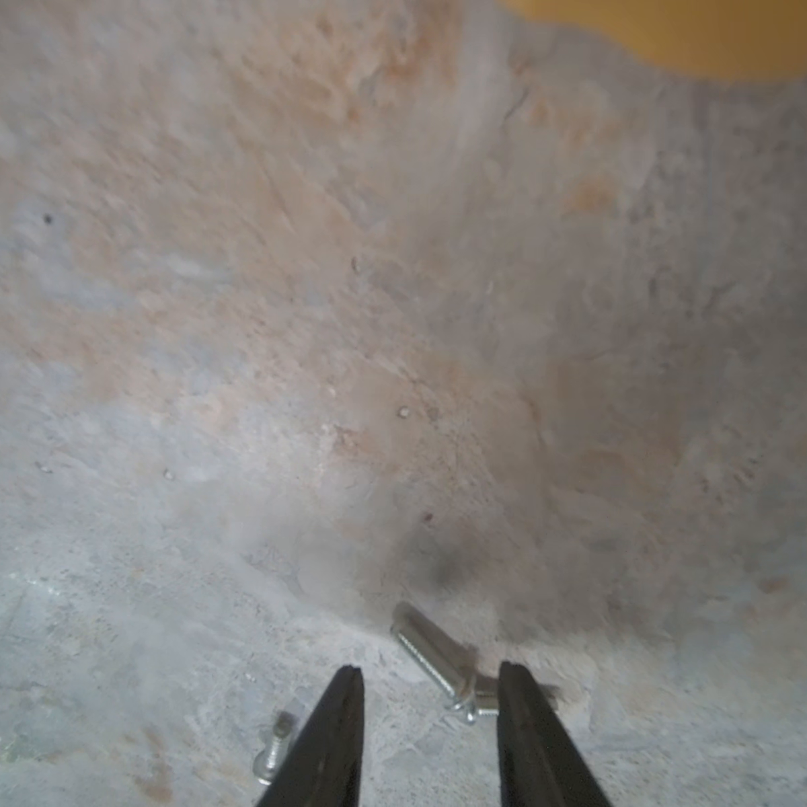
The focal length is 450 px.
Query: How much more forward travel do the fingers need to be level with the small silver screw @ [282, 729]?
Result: 1.3 centimetres
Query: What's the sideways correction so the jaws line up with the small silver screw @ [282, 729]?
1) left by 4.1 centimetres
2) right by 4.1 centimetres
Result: 1
